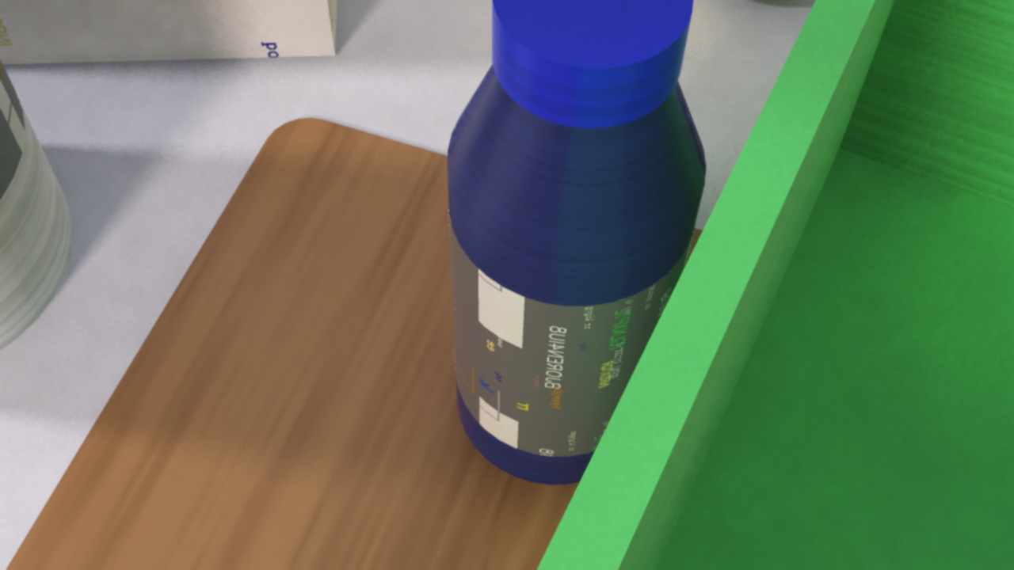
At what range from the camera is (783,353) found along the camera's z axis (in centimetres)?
29.4

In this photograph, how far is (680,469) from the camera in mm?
190

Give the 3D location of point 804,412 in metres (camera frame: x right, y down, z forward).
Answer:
(0.069, 0.030, 0.285)

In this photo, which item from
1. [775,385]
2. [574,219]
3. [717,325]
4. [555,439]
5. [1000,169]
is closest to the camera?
[717,325]

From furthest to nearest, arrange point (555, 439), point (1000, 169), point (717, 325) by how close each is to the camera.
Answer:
1. point (1000, 169)
2. point (555, 439)
3. point (717, 325)

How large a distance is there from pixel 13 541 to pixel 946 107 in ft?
0.784

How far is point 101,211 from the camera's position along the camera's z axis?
319mm

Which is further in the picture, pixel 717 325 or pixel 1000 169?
pixel 1000 169

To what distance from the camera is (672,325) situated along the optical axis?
161mm

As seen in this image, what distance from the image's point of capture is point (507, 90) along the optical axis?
0.622 feet

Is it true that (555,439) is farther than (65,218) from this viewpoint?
No

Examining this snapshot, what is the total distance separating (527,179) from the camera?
0.197 m

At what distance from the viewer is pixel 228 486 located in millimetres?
276

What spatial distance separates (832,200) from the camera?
0.319m

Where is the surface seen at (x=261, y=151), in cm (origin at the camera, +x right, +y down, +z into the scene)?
(-6.5, -3.6, 32.9)

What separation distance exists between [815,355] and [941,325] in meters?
0.033

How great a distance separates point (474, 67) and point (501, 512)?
13.4 centimetres

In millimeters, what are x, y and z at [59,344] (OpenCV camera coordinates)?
(-107, 14, 297)

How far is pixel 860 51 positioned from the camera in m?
0.219

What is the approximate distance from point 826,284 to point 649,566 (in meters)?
0.108

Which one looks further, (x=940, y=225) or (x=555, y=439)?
(x=940, y=225)
